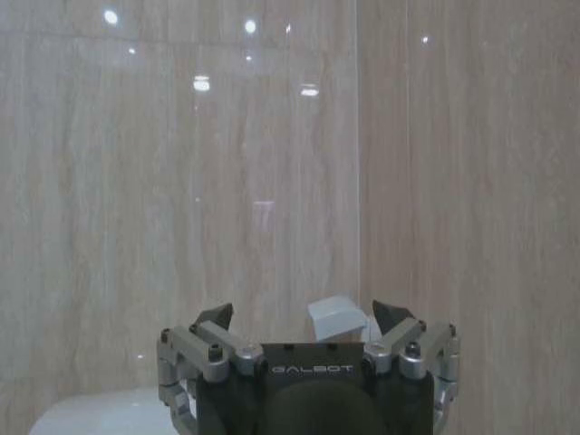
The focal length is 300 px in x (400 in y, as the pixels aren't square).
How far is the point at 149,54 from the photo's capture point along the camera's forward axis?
68.9cm

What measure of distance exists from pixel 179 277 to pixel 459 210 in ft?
1.914

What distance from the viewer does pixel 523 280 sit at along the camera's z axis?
11.47 inches

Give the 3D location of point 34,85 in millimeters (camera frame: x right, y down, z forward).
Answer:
(-576, -232, 661)

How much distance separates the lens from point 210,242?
70.5cm

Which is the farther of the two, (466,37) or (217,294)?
(217,294)

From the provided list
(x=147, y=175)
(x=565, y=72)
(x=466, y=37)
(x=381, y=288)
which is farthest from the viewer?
(x=147, y=175)

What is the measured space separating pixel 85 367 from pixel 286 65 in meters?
0.705

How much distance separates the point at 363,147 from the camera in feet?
2.343

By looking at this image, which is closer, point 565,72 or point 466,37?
point 565,72

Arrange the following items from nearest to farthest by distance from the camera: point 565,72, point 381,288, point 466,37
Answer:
point 565,72, point 466,37, point 381,288

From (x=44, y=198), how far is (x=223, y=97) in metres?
0.436

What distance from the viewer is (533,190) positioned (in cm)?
28.3

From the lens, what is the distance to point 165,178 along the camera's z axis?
69.5 cm

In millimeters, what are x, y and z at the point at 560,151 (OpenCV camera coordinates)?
(238, -47, 259)

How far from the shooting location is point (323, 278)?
73.4 centimetres

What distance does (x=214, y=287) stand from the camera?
70.4 centimetres

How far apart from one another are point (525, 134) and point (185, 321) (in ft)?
2.217

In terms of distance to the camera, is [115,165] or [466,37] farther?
[115,165]

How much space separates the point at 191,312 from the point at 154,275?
0.350ft

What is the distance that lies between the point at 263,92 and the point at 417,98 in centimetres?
37.4

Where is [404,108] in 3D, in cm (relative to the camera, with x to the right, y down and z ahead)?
(20.1, -15.3, 52.2)

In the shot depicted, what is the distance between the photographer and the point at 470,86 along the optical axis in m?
0.365
